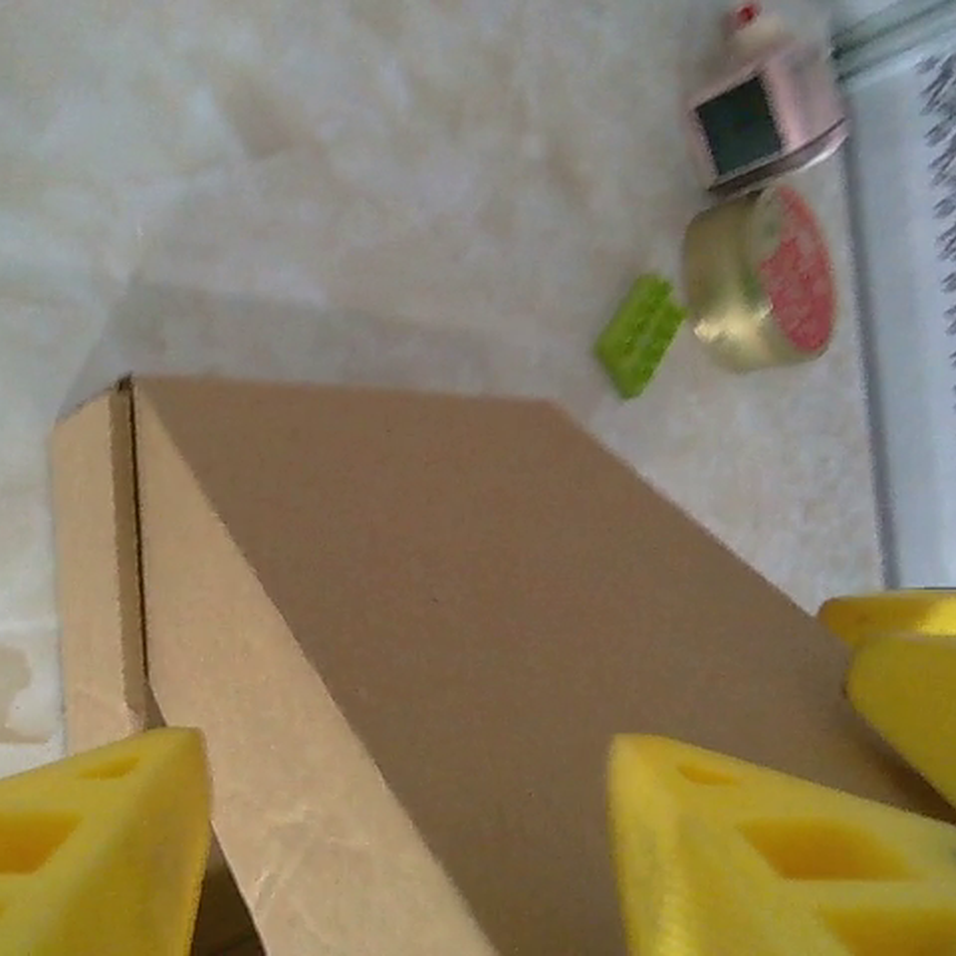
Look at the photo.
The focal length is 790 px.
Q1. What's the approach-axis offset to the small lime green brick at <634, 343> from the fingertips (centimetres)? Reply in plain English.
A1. Along where the gripper points, the separation between its tips and the small lime green brick at <634, 343> is 28.5 cm.

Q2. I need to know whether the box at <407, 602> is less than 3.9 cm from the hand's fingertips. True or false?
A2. False

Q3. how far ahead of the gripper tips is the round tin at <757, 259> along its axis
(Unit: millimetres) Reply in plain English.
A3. Along where the gripper points, the separation between its tips and the round tin at <757, 259> is 336 mm.

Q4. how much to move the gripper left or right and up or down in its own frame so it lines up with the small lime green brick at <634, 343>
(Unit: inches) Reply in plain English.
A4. In the gripper's own frame, pointing the fingers straight at the small lime green brick at <634, 343> calls for a shift of 4.1 in to the right and 1.1 in down.

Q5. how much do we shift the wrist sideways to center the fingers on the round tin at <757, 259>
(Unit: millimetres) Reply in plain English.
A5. Laterally, the round tin at <757, 259> lies away from the gripper tips by 177 mm to the right.

